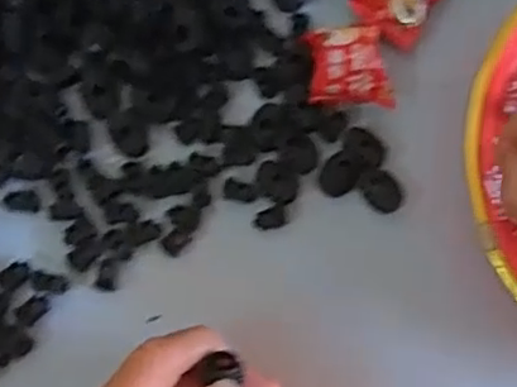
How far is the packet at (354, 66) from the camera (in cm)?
35.5
